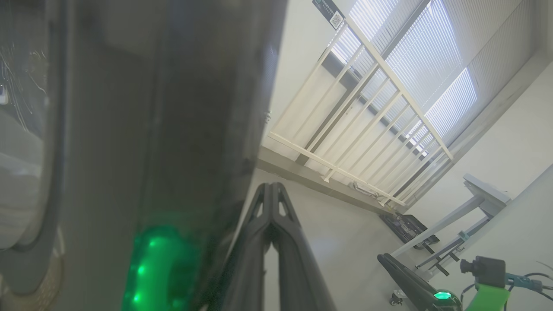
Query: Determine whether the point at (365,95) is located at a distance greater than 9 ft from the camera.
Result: No
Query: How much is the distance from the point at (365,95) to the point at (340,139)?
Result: 1.2 ft
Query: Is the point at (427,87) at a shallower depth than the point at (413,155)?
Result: Yes
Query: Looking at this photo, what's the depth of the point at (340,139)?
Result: 5.5 ft
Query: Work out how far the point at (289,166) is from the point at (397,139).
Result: 3.2 ft
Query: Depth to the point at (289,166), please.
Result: 5.3 ft
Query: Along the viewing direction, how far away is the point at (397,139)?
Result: 5.9 ft
